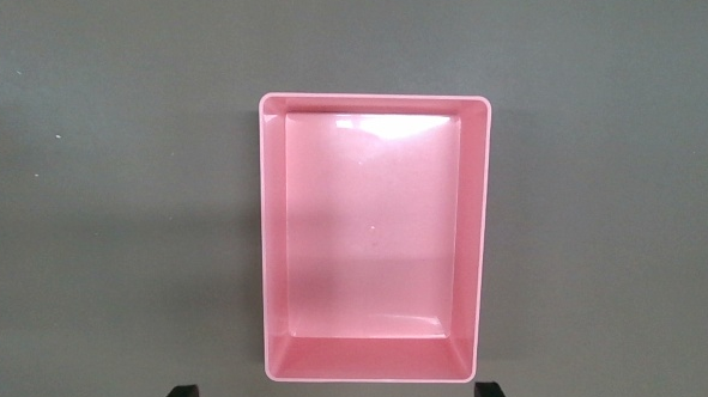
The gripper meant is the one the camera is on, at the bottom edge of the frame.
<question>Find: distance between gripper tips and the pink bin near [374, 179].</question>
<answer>Approx. 44.1 centimetres</answer>
